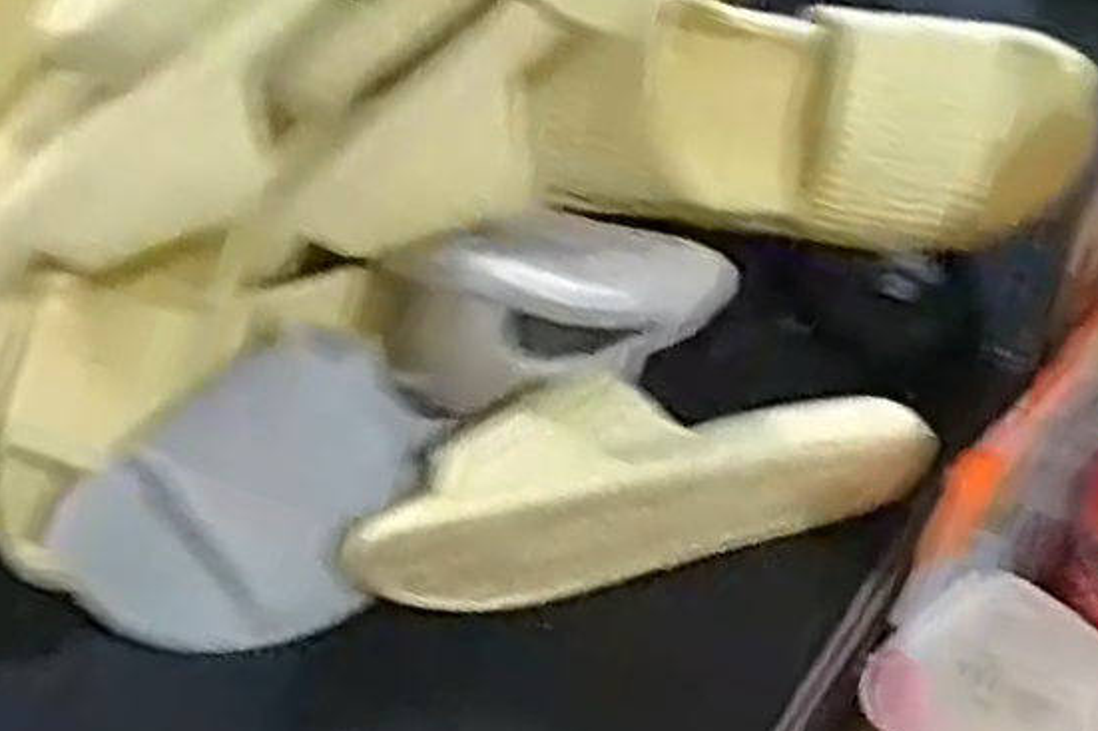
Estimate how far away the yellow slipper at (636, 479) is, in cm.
60.5
